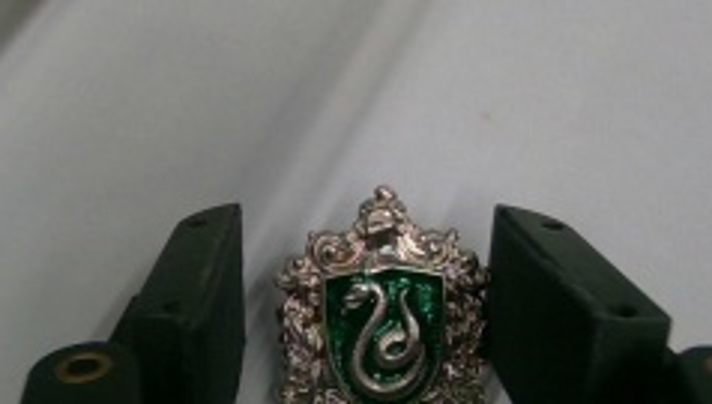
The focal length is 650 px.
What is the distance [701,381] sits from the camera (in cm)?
6.5

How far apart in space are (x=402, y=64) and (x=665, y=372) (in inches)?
3.29

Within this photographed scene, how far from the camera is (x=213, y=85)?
0.426ft

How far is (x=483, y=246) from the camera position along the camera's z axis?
12.2 cm

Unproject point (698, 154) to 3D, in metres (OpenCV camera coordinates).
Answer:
(0.067, -0.009, 0.133)

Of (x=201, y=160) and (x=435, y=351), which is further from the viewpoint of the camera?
(x=201, y=160)

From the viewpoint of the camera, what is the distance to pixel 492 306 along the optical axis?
0.094m

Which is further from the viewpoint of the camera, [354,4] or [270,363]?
[354,4]

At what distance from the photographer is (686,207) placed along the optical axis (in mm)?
128

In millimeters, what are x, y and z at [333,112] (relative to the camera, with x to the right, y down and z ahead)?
(-5, -18, 130)

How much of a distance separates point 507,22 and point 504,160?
33mm

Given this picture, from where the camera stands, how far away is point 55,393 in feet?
0.198

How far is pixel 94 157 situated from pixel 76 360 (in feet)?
0.213

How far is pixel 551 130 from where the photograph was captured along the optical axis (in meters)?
0.132

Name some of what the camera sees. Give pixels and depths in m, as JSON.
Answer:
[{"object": "small silver crest badge", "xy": [381, 339], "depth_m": 0.103}]

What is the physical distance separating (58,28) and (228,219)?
2.73 inches

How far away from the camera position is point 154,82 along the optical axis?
0.129 metres

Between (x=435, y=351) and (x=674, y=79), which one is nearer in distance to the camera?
(x=435, y=351)
